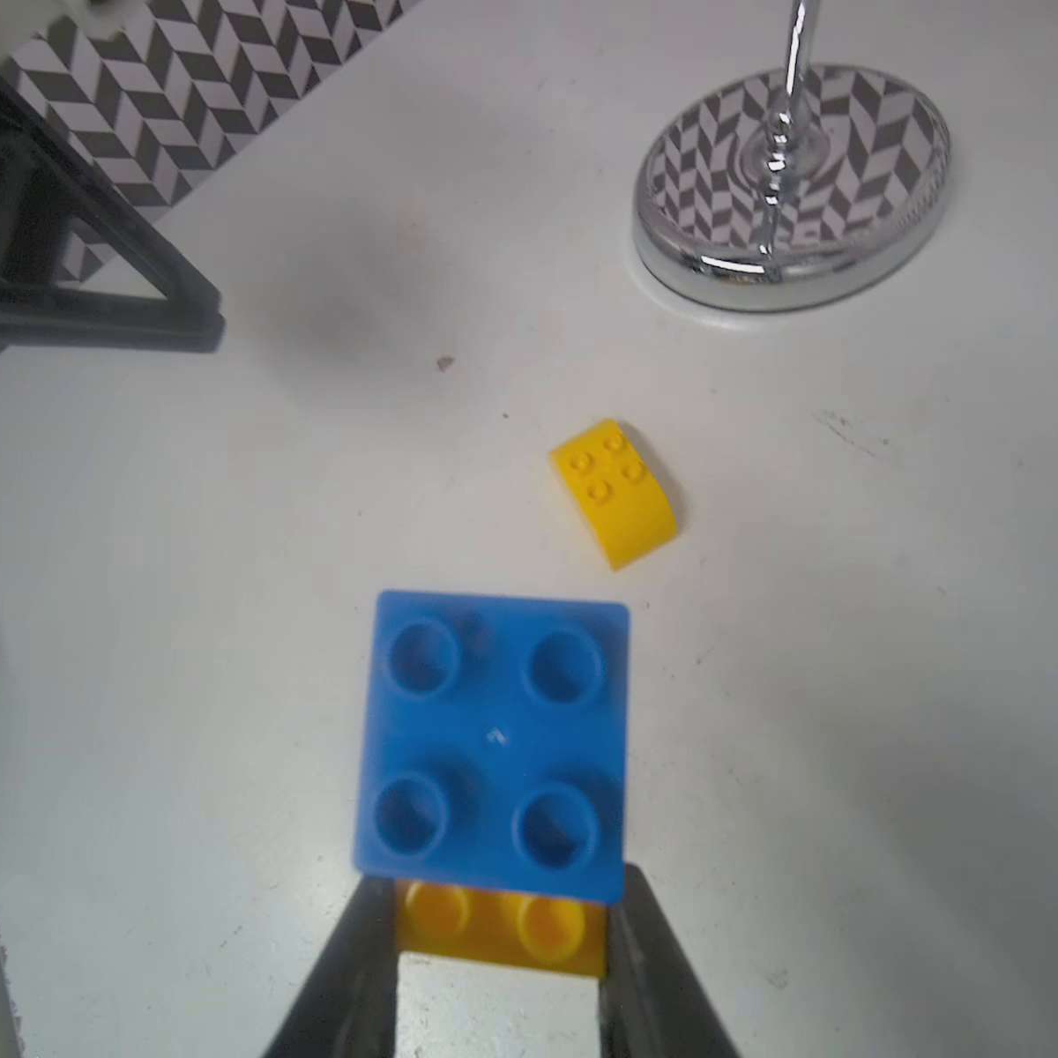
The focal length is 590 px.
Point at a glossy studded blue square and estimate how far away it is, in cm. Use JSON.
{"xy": [492, 765], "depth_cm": 6.9}
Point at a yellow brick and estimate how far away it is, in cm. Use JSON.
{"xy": [615, 490], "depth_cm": 23.6}
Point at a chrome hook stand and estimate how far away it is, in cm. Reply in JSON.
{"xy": [792, 182], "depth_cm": 27.0}
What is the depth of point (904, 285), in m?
0.257
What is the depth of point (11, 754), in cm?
29.0
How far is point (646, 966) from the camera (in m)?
0.071
